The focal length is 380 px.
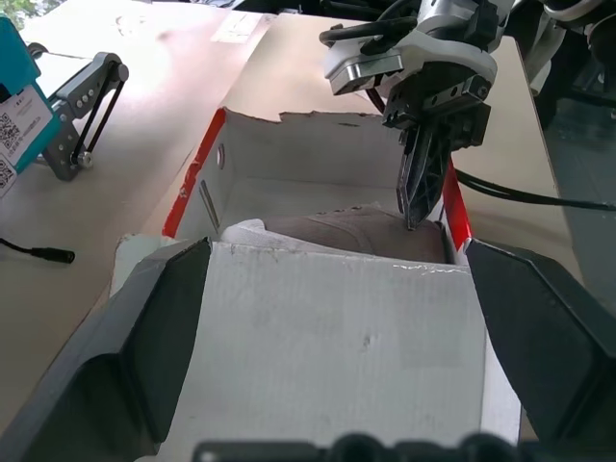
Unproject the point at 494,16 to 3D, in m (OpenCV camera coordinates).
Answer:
(0.120, -0.137, 0.236)

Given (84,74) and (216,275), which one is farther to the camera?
(84,74)

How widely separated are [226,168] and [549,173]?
1.059 ft

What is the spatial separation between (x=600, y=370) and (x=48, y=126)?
0.370m

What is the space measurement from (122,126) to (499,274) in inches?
17.59

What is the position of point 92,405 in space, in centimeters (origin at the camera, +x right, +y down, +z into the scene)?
(-3.3, 2.7, 5.8)

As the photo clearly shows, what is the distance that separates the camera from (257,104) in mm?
457

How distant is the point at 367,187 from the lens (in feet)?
1.172

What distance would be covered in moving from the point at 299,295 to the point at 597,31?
305 mm

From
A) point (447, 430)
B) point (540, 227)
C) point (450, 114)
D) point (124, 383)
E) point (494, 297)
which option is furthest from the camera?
point (540, 227)

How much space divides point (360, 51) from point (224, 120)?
0.139m

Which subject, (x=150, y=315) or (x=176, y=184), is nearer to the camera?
(x=150, y=315)

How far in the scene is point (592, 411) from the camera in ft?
0.199

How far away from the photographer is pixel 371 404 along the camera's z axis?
201 mm

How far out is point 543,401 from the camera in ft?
0.230

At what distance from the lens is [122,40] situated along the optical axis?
55.7 centimetres

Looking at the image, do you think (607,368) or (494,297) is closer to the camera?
(607,368)

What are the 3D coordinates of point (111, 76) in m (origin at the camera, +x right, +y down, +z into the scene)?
(-0.203, -0.164, 0.392)

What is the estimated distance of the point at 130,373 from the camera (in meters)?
0.061

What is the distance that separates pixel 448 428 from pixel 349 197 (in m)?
0.212

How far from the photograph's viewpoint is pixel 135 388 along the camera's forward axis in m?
0.062

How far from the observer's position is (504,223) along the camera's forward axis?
342 millimetres

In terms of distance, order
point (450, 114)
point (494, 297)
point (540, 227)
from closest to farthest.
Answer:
point (494, 297)
point (450, 114)
point (540, 227)
